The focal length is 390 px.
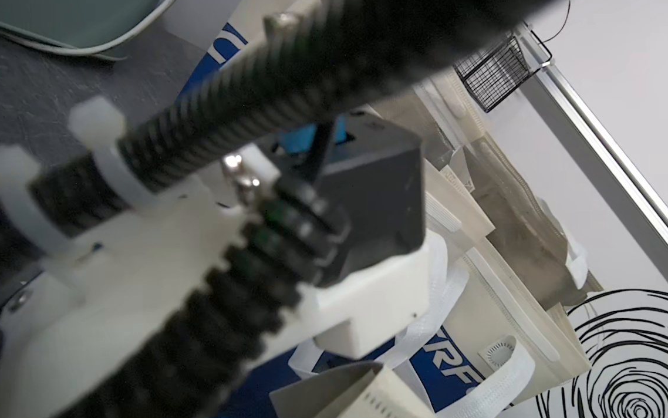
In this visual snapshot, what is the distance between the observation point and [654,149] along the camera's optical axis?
537 mm

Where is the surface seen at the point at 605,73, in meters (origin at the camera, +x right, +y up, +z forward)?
(0.435, 0.203, 0.586)

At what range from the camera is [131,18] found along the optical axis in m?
0.480

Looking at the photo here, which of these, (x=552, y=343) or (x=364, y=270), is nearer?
(x=364, y=270)

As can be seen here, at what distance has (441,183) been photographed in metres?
0.253

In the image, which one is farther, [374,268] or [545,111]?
[545,111]

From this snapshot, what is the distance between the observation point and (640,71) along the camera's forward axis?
55.7 centimetres

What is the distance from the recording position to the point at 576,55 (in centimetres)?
61.4

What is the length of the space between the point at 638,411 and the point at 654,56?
1.678 ft

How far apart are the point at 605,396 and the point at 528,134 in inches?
16.68

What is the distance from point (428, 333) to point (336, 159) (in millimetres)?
205

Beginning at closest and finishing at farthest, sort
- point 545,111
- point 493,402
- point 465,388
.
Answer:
point 493,402 < point 465,388 < point 545,111

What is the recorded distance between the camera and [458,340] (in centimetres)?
34.4

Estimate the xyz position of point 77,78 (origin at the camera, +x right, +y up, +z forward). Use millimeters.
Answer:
(-267, 127, 482)

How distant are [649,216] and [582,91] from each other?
21.9 centimetres

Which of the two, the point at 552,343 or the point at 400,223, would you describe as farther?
the point at 552,343

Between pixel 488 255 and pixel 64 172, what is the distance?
0.315 meters

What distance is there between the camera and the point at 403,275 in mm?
90

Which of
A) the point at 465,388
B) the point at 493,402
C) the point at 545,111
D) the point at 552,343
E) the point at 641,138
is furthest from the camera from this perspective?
the point at 545,111

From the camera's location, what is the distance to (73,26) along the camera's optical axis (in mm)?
457

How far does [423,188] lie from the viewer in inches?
3.39

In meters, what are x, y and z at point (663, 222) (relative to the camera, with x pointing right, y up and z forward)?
(0.472, -0.016, 0.498)
